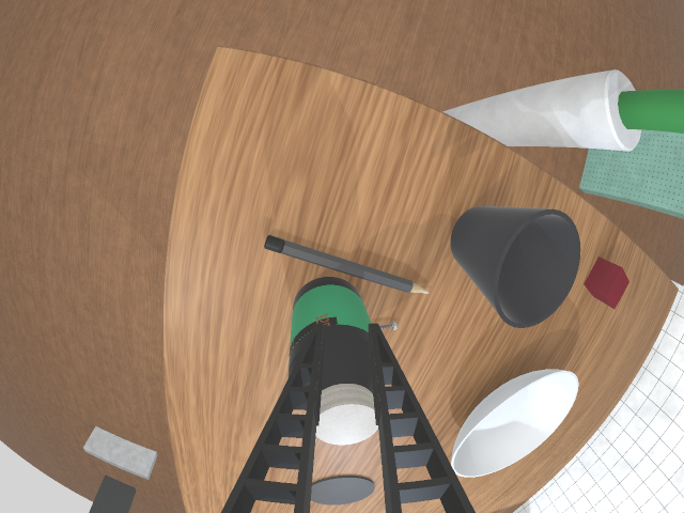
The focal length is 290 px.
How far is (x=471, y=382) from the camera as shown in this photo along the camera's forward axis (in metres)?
0.27

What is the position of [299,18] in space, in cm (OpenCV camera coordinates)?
(-16.2, -91.3, 84.8)

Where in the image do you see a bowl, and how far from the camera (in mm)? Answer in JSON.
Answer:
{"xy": [513, 421], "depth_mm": 301}

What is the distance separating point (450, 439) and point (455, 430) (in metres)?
0.02

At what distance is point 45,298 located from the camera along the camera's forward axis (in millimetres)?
1039

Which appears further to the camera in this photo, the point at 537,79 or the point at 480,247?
the point at 537,79

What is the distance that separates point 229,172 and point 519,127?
1.213 feet

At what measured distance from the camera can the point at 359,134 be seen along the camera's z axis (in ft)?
0.59

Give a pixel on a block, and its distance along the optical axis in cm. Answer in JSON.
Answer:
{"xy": [607, 282], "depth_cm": 21.9}

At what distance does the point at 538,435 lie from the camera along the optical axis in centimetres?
28.0

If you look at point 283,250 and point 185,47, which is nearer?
point 283,250

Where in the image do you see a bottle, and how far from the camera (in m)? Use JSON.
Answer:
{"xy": [341, 360], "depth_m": 0.128}

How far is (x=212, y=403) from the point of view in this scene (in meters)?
0.24

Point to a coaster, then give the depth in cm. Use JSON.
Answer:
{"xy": [341, 490], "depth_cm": 30.5}

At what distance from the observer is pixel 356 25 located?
87.9 centimetres

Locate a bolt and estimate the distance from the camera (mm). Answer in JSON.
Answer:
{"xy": [389, 326], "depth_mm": 224}

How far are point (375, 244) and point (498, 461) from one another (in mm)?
348

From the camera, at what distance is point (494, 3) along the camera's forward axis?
86.3 centimetres

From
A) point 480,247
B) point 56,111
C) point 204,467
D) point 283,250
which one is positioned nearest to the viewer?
point 480,247

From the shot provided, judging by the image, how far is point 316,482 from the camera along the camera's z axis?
11.60 inches

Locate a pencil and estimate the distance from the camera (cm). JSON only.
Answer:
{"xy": [341, 265], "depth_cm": 19.8}

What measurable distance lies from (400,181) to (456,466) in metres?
0.32

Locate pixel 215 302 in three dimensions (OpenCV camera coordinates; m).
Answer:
(-0.097, 0.036, 0.206)
